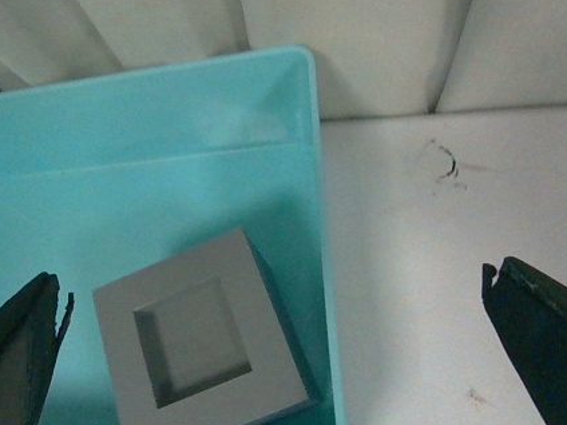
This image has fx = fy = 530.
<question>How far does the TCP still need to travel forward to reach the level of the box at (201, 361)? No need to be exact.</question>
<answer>It's 0.10m.</answer>
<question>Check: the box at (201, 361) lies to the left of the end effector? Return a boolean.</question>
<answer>true</answer>
